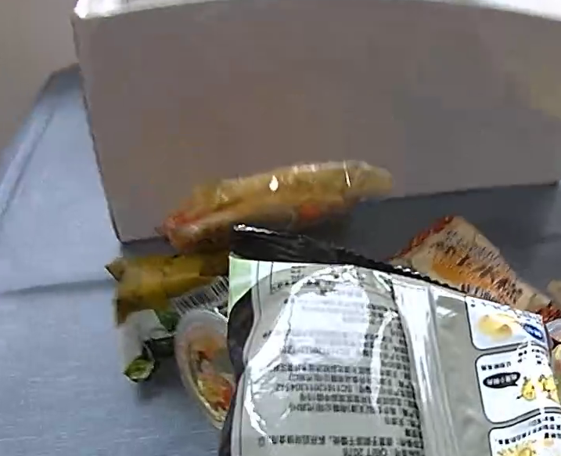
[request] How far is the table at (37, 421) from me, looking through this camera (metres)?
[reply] approximately 0.171 metres
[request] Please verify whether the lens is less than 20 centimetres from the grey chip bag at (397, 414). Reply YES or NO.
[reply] YES
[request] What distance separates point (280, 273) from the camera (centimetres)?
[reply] approximately 12.0 centimetres
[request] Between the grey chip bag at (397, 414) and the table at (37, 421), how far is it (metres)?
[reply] approximately 0.157 metres
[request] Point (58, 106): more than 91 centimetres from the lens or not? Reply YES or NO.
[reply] NO
